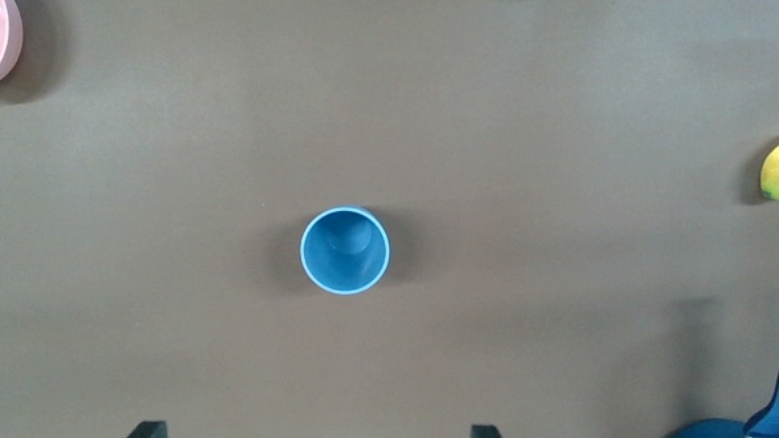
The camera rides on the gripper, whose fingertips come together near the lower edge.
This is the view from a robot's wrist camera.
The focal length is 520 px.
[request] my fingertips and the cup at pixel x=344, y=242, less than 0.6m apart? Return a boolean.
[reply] True
